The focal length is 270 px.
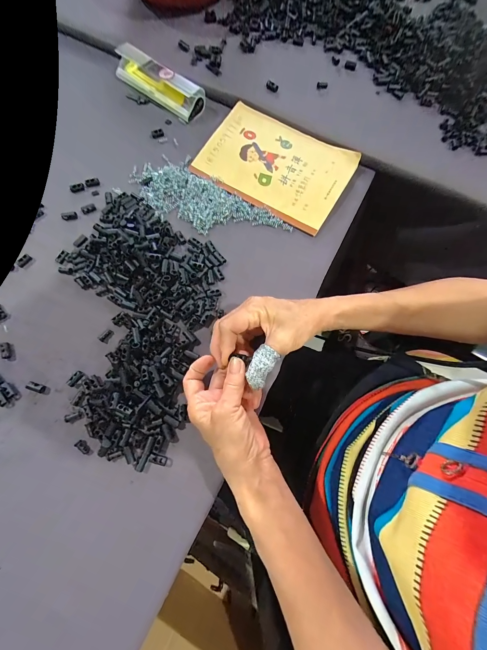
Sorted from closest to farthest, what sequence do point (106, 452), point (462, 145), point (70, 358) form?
1. point (106, 452)
2. point (70, 358)
3. point (462, 145)

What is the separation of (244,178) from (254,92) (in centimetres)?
16.1

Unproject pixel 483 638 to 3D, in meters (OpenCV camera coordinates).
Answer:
(0.111, 0.145, 0.125)

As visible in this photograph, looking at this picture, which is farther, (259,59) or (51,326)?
(259,59)

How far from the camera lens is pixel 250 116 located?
41.5 cm

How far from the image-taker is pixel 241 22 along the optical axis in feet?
1.537

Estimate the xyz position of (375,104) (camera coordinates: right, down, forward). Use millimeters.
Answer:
(213, -356, 437)

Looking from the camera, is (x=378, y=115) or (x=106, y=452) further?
(x=378, y=115)

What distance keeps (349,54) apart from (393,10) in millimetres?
104

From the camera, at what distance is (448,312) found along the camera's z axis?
294 millimetres

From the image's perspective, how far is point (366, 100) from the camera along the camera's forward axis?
437mm

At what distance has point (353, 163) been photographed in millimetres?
394

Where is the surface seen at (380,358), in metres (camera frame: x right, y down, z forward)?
(0.239, 0.058, 0.470)

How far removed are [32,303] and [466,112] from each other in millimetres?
677

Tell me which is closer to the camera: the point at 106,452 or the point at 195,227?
the point at 106,452

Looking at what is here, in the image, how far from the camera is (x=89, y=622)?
0.270m

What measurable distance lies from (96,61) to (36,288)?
412 mm

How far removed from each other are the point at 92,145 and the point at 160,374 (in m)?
0.393

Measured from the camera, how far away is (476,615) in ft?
0.431

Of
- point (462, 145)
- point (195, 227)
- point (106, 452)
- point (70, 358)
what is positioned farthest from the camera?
point (462, 145)

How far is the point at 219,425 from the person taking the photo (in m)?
0.235

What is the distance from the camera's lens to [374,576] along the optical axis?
0.236 meters

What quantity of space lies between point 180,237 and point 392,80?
1.425 ft
